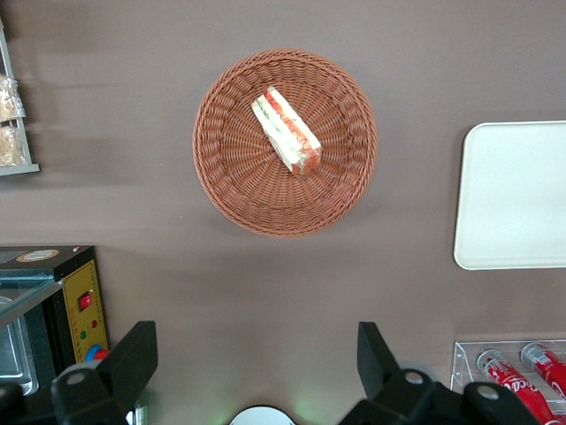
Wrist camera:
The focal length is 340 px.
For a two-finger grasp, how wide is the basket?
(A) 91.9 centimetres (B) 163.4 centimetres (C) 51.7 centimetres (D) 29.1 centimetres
D
